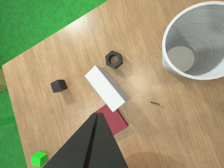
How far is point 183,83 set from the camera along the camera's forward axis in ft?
0.68

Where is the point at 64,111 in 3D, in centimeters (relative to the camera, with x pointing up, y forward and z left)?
(-7.0, 28.8, 12.2)

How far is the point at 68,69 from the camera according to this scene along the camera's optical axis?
0.28 metres

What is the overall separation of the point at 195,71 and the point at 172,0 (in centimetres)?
14.5

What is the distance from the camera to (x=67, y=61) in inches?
11.13

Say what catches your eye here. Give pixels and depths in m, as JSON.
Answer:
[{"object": "block", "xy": [106, 88], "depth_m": 0.207}, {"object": "cup", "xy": [196, 42], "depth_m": 0.176}, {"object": "tile", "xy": [113, 119], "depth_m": 0.239}, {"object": "cube", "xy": [58, 85], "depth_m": 0.262}, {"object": "nut", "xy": [110, 57], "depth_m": 0.239}, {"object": "bolt", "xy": [156, 103], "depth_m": 0.219}]

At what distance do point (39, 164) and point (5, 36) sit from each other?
6.020 ft

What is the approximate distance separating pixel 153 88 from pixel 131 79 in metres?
0.05

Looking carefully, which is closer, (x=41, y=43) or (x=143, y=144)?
(x=143, y=144)

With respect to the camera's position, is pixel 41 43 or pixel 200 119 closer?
pixel 200 119

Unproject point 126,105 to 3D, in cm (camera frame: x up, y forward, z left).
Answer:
(-4.6, 24.0, -3.1)

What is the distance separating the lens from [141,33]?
22.8 centimetres

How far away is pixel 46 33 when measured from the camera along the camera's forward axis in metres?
1.24

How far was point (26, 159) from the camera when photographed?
331mm

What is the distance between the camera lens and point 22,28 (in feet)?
4.43

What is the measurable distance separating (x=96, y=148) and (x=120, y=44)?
8.46 inches

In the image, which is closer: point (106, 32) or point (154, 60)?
point (154, 60)

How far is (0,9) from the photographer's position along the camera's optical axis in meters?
1.47
